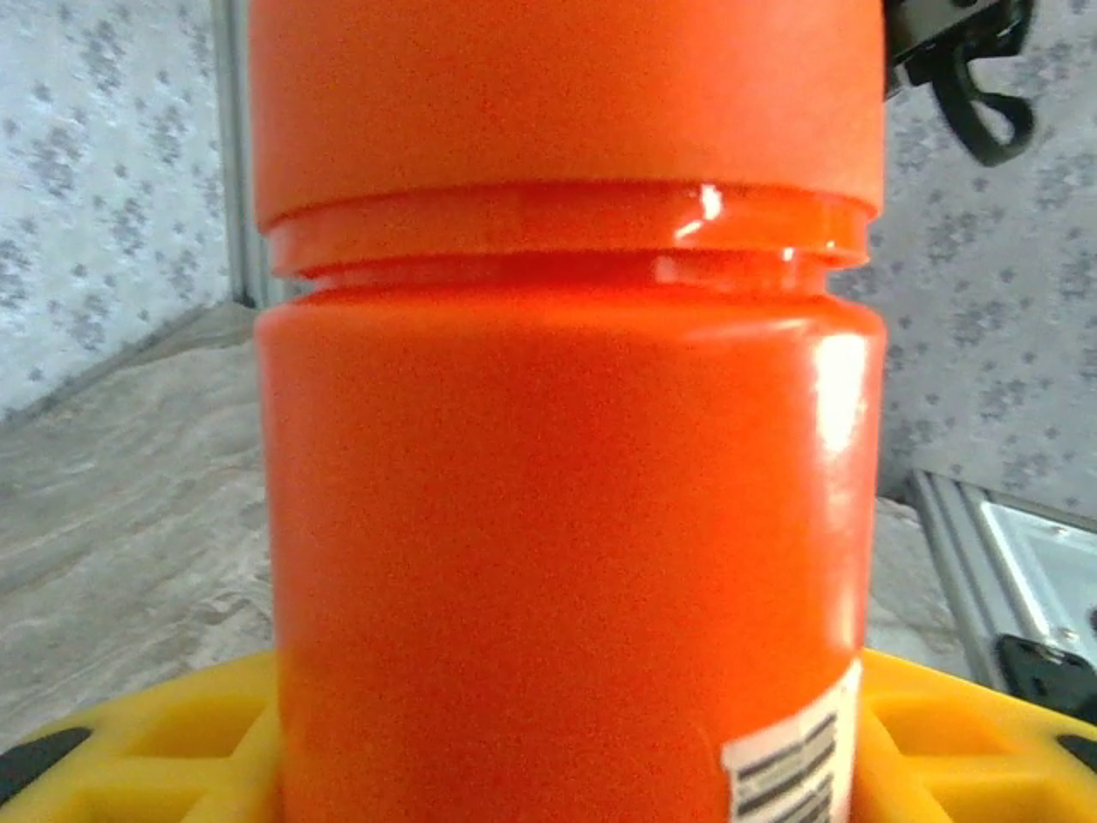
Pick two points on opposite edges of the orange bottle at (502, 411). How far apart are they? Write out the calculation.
True span ≈ 5.3 cm
Edge pixels: (264, 411), (878, 411)
Apparent span = 878 - 264 = 614 px
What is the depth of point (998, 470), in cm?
67.2
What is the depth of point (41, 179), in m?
0.47
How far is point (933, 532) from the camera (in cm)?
61.0
